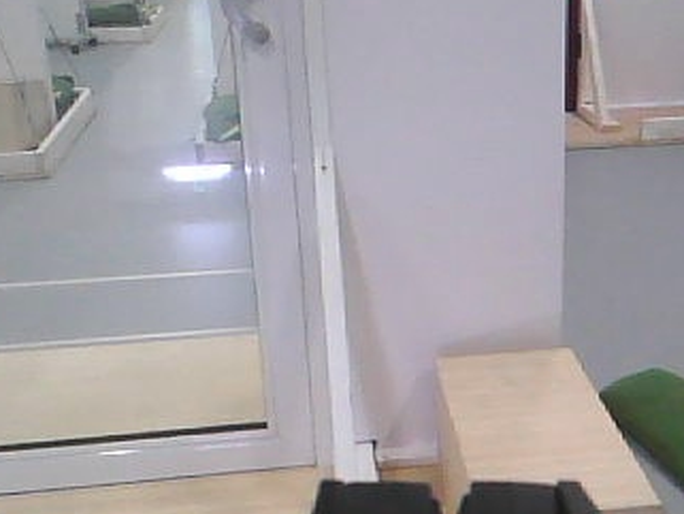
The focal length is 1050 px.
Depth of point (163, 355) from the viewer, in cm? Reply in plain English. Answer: Point (163, 355) sits 179.7 centimetres from the camera.
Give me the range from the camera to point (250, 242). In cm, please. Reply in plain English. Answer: Seen from the camera, point (250, 242) lies at a depth of 172.5 centimetres.
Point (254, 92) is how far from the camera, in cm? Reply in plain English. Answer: From the viewpoint of this photo, point (254, 92) is 163.5 centimetres away.
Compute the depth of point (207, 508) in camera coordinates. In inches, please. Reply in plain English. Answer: Looking through the camera, point (207, 508) is about 69.3 inches away.
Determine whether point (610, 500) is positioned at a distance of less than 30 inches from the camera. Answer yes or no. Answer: No
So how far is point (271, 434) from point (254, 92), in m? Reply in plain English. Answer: A straight line from point (271, 434) to point (254, 92) would be 0.590 metres long.
